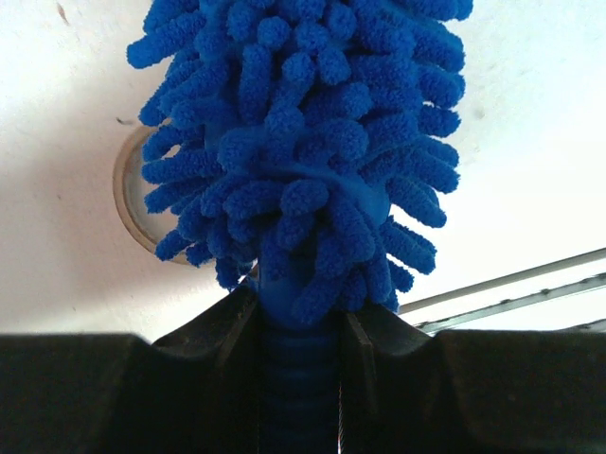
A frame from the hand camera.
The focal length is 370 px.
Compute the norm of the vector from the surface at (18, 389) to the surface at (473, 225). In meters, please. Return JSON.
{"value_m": 0.237}
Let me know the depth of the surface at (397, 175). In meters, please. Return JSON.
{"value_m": 0.112}
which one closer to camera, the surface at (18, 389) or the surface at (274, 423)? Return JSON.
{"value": "surface at (18, 389)"}
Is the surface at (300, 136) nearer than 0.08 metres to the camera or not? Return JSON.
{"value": false}
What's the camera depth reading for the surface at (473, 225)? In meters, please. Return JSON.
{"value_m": 0.229}
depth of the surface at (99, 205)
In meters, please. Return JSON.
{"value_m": 0.240}
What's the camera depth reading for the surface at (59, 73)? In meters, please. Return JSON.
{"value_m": 0.227}
